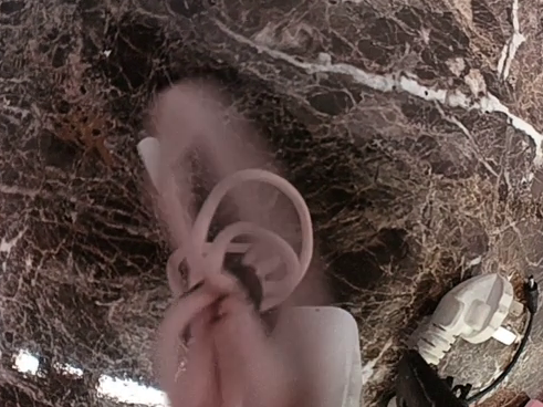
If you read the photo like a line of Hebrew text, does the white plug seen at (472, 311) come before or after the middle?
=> before
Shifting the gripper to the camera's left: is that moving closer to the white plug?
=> no
